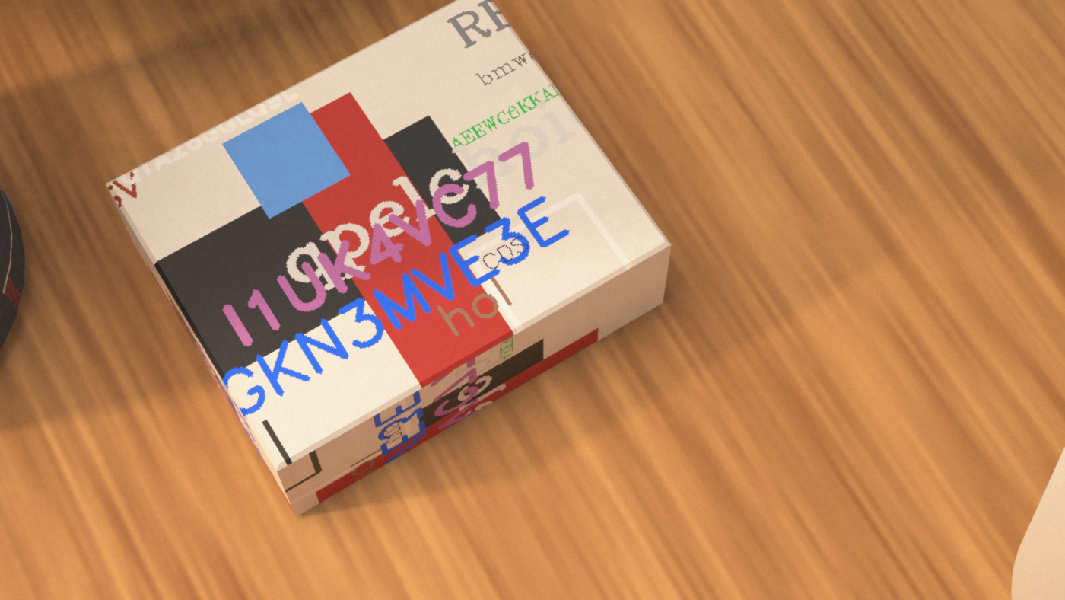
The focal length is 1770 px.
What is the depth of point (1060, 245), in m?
0.362
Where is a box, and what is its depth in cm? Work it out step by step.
Position in the image: (392, 246)
Edges: (198, 351), (584, 126)
Span in pixels = sqrt((584 - 198)^2 + (351 - 126)^2) = 447 px
Physical span: about 8.5 cm
Depth = focal length * physical span / span in pixels = 1770 * 8.5 / 447 = 33.7 cm
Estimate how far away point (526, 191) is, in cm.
33.6
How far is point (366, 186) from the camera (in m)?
0.336
